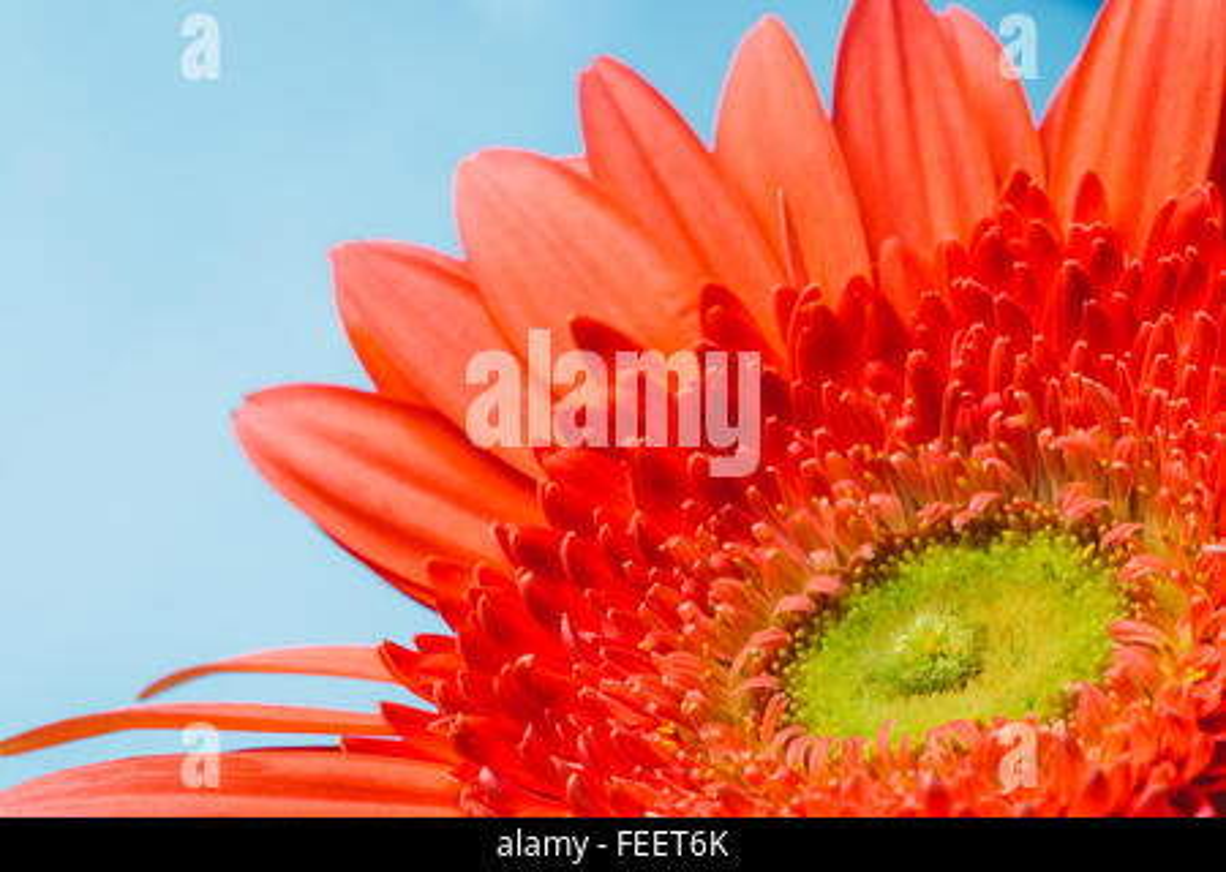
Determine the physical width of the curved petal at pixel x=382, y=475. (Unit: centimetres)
About 0.9 centimetres
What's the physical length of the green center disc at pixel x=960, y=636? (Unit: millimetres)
About 20 millimetres
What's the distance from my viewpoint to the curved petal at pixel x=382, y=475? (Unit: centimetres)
About 13.8 centimetres
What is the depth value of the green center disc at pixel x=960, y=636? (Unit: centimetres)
About 13.7 centimetres
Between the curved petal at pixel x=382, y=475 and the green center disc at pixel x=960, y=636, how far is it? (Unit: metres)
About 0.034 metres
